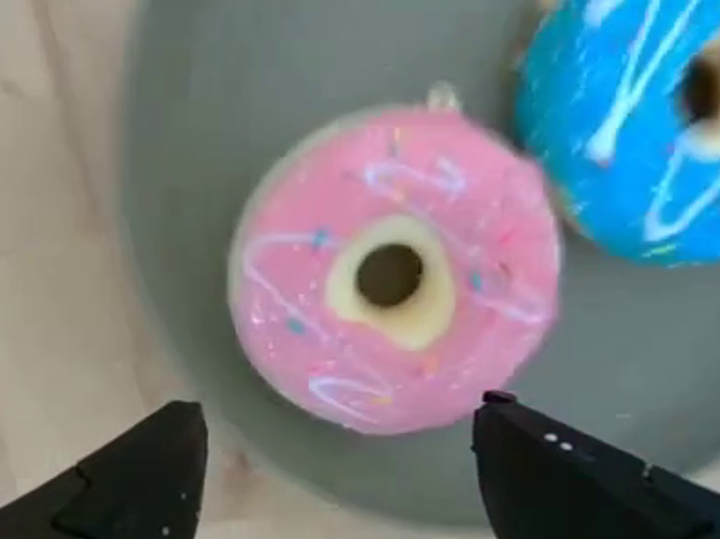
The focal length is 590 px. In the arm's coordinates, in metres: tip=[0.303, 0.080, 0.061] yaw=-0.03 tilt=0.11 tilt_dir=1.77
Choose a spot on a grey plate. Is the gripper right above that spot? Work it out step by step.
Grey plate: at (245, 92)
Going straight down, the gripper lands at: (332, 362)
Gap right in the image ≈ -0.022 m
Gap up in the image ≈ 0.062 m
Image right, in the arm's axes = (cos(yaw), sin(yaw)) = (cos(-0.03), sin(-0.03)) = (1.000, -0.030)
Image up, in the arm's axes = (-sin(yaw), cos(yaw)) = (0.030, 1.000)
Move = gap right × image right + gap up × image up = -0.022 × (1.000, -0.030) + 0.062 × (0.030, 1.000) = (-0.020, 0.063) m
New position = tip + move = (0.303, 0.080) + (-0.020, 0.063) = (0.283, 0.143) m
Length of the move = √((-0.020)² + 0.063²) = 0.066 m
Lined up (within 0.02 m)? 0.066 ≥ 0.02, so no
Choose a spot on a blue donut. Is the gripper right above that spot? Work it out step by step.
Blue donut: at (691, 110)
Going straight down, the gripper lands at: (332, 362)
Gap right in the image ≈ 0.078 m
Gap up in the image ≈ 0.056 m
Image right, in the arm's axes = (cos(yaw), sin(yaw)) = (cos(-0.03), sin(-0.03)) = (1.000, -0.030)
Image up, in the arm's axes = (-sin(yaw), cos(yaw)) = (0.030, 1.000)
Move = gap right × image right + gap up × image up = 0.078 × (1.000, -0.030) + 0.056 × (0.030, 1.000) = (0.080, 0.054) m
New position = tip + move = (0.303, 0.080) + (0.080, 0.054) = (0.383, 0.134) m
Length of the move = √(0.080² + 0.054²) = 0.097 m
Lined up (within 0.02 m)? 0.097 ≥ 0.02, so no
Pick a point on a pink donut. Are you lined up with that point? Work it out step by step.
Pink donut: at (393, 271)
Going straight down, the gripper lands at: (332, 362)
Gap right in the image ≈ 0.014 m
Gap up in the image ≈ 0.020 m
Image right, in the arm's axes = (cos(yaw), sin(yaw)) = (cos(-0.03), sin(-0.03)) = (1.000, -0.030)
Image up, in the arm's axes = (-sin(yaw), cos(yaw)) = (0.030, 1.000)
Move = gap right × image right + gap up × image up = 0.014 × (1.000, -0.030) + 0.020 × (0.030, 1.000) = (0.015, 0.020) m
New position = tip + move = (0.303, 0.080) + (0.015, 0.020) = (0.318, 0.100) m
Length of the move = √(0.015² + 0.020²) = 0.025 m
Lined up (within 0.02 m)? 0.025 ≥ 0.02, so no
